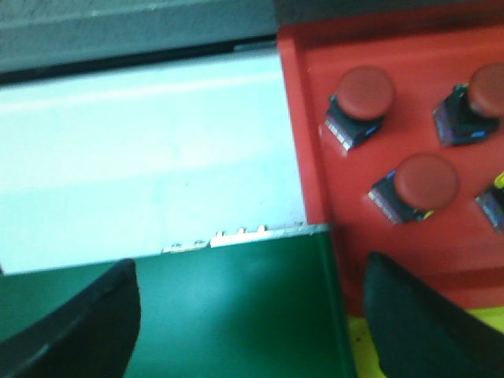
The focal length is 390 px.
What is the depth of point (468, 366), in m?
0.064
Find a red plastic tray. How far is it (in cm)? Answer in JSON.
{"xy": [431, 49], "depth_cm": 33.7}
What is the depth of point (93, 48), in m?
0.308
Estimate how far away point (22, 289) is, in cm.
25.3
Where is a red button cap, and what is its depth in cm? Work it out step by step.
Location: (487, 80)
Edges: (485, 65), (485, 116)
Size in pixels = 116 - 65 = 51 px
True size ≈ 3.3 cm
Depth = focal length × true size / size in pixels = 390 × 3.3 / 51 = 25.2 cm
